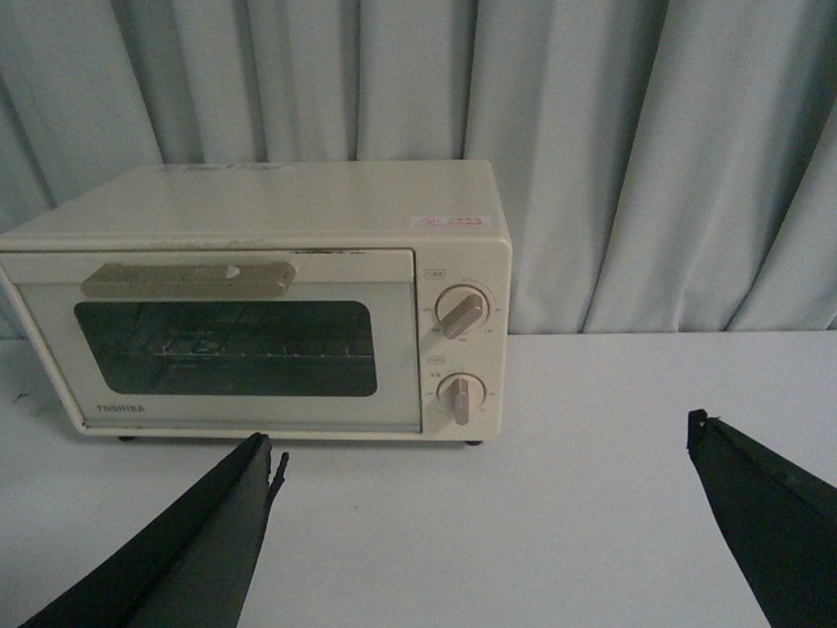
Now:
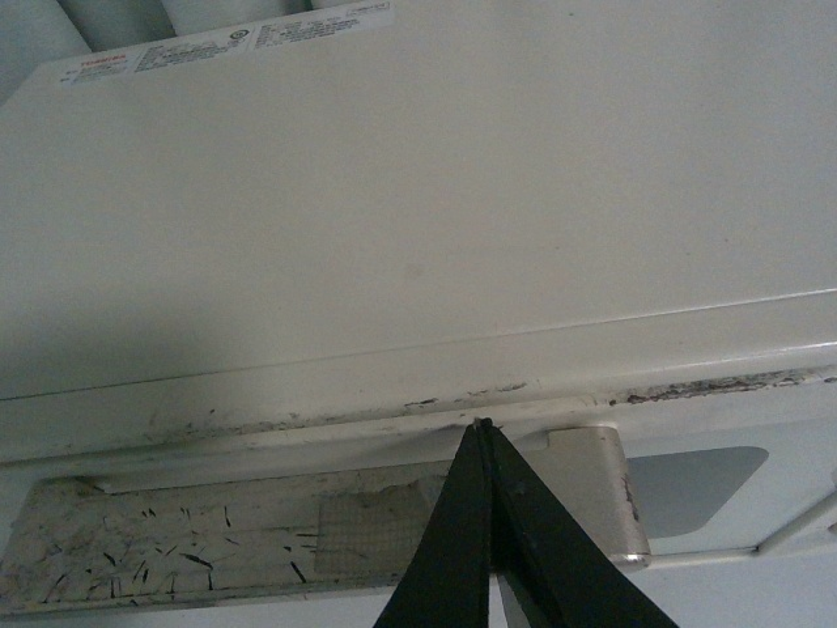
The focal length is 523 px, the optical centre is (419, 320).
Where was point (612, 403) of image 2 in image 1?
[290, 253]
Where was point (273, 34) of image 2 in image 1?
[245, 167]
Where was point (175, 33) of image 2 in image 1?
[204, 162]
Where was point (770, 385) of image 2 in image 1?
[335, 252]
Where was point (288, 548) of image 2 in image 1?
[184, 272]
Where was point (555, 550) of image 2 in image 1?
on the gripper
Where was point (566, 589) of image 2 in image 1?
on the gripper
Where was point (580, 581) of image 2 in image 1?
on the gripper
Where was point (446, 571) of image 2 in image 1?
on the gripper
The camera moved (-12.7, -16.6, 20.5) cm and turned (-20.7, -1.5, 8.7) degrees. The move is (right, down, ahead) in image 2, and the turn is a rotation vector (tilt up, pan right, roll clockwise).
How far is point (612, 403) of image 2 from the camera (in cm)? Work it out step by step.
Match in image 1: (290, 253)
Lens distortion: small
Without the rotation = (290, 253) rotated by (20.7, 1.5, -8.7) degrees = (266, 67)
Shift in x = 266 − 612 = -346 px
Pixels from centre = 266 − 419 = -153 px
Depth = (focal length × move right − pixels from centre × move ahead) / shift = (523 × (-12.7) − (-153) × 20.5) / (-346) = (-6642.1 − (-3136.5)) / (-346) = -3505.6 / (-346) = 10.1 cm
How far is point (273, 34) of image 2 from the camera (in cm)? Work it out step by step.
Match in image 1: (245, 167)
Lens distortion: small
Without the rotation = (245, 167) rotated by (20.7, 1.5, -8.7) degrees = (188, -35)
Shift in x = 188 − 273 = -85 px
Pixels from centre = 188 − 419 = -231 px
Depth = (focal length × move right − pixels from centre × move ahead) / shift = (523 × (-12.7) − (-231) × 20.5) / (-85) = (-6642.1 − (-4735.5)) / (-85) = -1906.6 / (-85) = 22.4 cm
